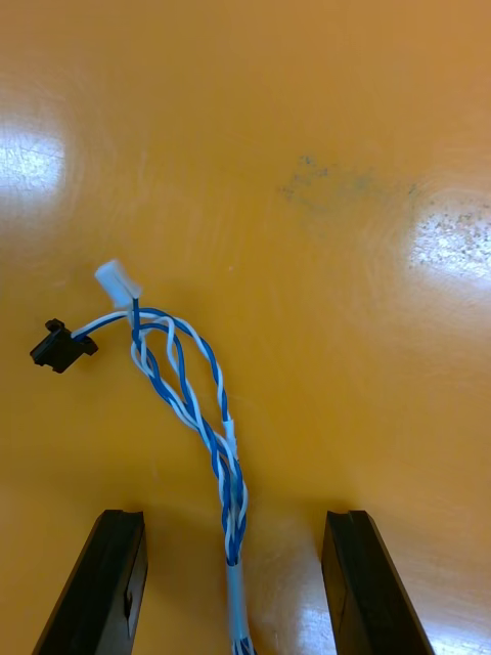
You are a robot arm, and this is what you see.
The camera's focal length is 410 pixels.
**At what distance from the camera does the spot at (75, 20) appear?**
0.09 m

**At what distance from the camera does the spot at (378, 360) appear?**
0.10 m

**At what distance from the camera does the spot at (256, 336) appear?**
0.10 m

